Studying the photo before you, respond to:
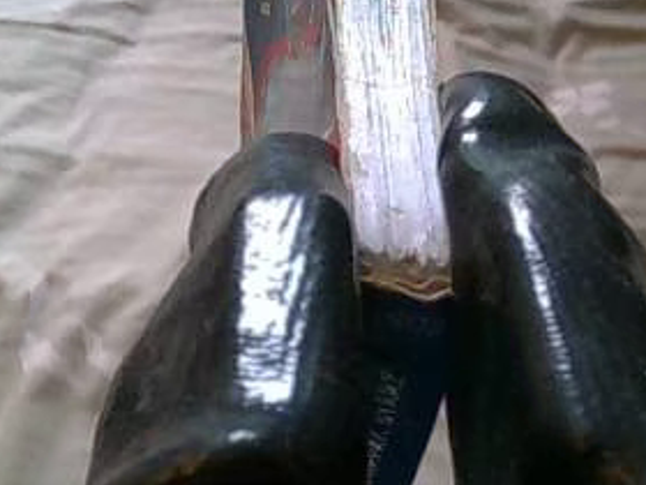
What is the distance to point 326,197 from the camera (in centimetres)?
7.1

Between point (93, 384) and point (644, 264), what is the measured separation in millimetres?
363

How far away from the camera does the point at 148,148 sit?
0.537 meters

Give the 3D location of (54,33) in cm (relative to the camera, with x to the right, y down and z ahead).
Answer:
(-18.1, -14.0, 62.5)

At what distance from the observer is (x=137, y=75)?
0.594m

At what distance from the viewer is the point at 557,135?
0.281 feet

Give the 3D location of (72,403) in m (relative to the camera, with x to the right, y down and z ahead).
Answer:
(-0.107, 0.069, 0.399)

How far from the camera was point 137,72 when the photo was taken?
596 mm

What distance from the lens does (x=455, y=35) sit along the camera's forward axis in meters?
0.630

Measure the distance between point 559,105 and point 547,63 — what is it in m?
0.044

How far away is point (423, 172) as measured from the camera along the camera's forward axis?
86mm

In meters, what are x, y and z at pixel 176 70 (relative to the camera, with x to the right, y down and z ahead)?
(-0.095, -0.111, 0.599)

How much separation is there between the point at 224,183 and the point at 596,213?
0.031 metres

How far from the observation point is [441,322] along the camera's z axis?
0.077 metres

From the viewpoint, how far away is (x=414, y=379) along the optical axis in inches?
3.09

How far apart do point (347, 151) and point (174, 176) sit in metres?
0.440
